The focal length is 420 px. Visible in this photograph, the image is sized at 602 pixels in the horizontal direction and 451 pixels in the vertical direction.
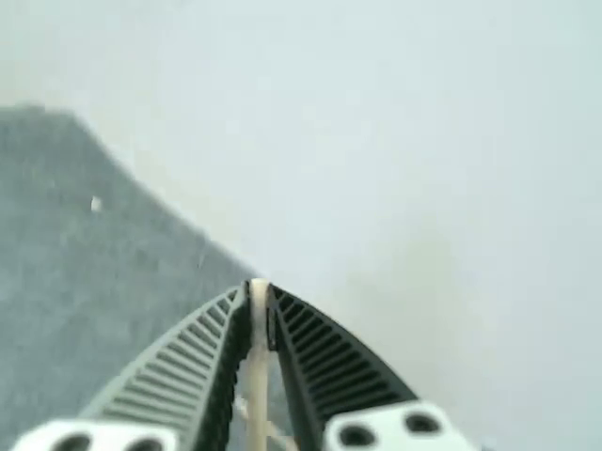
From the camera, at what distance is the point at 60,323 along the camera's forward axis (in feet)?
0.926

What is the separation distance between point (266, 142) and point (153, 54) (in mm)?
117

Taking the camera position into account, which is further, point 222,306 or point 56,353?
point 56,353

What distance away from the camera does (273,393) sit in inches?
11.77

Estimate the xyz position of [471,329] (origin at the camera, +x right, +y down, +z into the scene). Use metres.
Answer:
(0.127, 0.075, 0.313)

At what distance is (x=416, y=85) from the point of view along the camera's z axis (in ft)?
0.848

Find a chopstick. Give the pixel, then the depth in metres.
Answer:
(255, 367), 0.125 metres

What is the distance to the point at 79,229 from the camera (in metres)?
0.333

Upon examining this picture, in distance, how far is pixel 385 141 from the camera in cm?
27.9

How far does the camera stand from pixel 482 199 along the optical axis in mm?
266

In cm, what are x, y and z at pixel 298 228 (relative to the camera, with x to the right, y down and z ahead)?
(-0.1, 0.2, 34.9)

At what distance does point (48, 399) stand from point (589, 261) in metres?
0.331

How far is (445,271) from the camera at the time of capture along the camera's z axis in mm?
302

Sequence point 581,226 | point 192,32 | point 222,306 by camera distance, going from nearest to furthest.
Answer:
point 222,306, point 581,226, point 192,32

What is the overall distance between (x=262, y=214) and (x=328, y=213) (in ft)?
0.206

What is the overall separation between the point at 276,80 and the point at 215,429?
0.255m

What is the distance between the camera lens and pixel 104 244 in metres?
0.333

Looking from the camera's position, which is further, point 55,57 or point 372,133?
point 55,57
